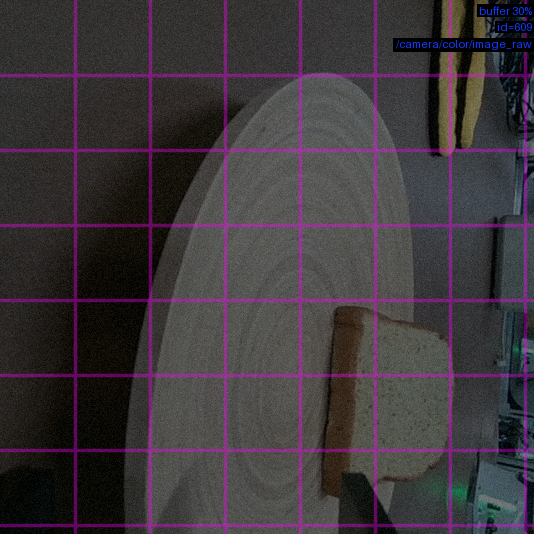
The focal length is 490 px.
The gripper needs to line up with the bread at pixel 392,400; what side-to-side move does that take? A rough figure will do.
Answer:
Right 120 millimetres.
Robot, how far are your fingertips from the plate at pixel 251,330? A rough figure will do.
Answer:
82 millimetres.
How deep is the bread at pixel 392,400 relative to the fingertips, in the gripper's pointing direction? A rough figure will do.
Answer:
164 millimetres.
